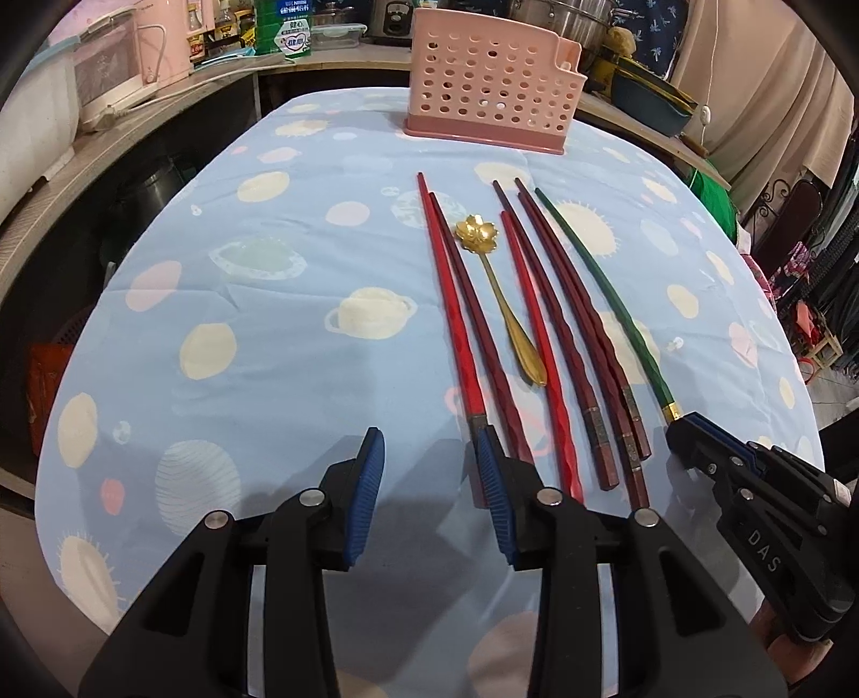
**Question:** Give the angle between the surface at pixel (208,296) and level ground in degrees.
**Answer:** 0 deg

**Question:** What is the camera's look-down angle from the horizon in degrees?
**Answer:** 58 deg

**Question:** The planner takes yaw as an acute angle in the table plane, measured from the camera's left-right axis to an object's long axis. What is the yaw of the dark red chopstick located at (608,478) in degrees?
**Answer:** 75 deg

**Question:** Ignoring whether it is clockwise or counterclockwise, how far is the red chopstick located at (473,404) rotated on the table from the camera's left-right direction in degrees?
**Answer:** 80 deg

